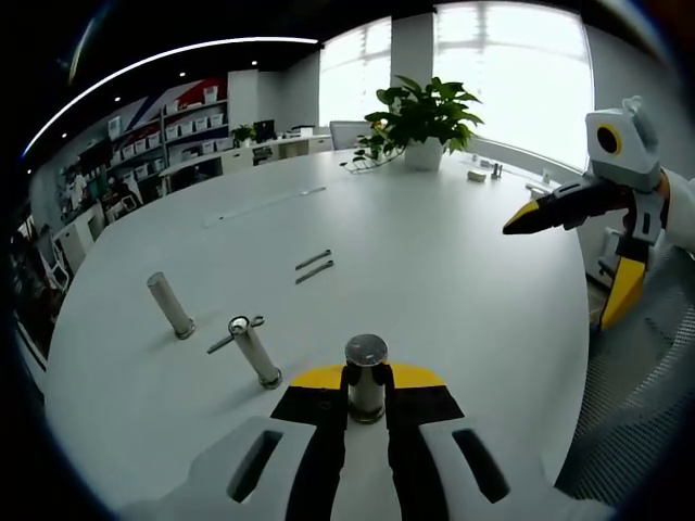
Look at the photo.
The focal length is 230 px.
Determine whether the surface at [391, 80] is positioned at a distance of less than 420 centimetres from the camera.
Yes
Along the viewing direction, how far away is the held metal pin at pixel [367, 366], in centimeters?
9.6 centimetres
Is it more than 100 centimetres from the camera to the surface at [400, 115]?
No
